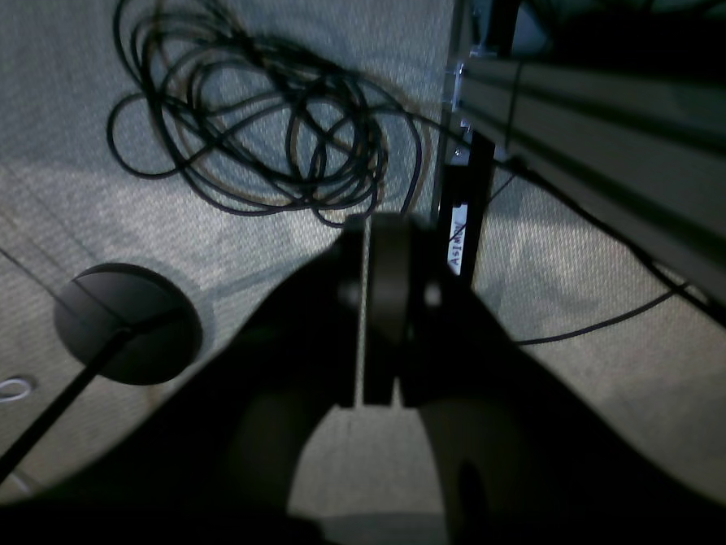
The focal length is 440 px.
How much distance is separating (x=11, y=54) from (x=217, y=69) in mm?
371

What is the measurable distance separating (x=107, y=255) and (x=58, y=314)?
8.36 inches

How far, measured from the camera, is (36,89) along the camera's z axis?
84.8cm

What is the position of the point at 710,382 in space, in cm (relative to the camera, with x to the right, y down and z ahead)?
(82.4, 26.1, 99.0)

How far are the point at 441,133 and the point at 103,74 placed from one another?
0.626 metres

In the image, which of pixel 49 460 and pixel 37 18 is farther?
pixel 49 460

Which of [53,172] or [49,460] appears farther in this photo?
[49,460]

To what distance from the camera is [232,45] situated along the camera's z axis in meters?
0.794

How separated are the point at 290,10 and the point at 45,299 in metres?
0.844

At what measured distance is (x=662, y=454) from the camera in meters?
1.093

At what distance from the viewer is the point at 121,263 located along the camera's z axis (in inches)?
39.32

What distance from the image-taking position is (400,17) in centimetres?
76.5

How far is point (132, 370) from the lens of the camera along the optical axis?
1.105 meters

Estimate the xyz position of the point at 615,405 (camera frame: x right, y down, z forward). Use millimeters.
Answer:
(615, 324, 1034)

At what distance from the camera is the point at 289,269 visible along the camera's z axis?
977 mm

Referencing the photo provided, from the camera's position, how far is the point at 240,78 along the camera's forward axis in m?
0.817
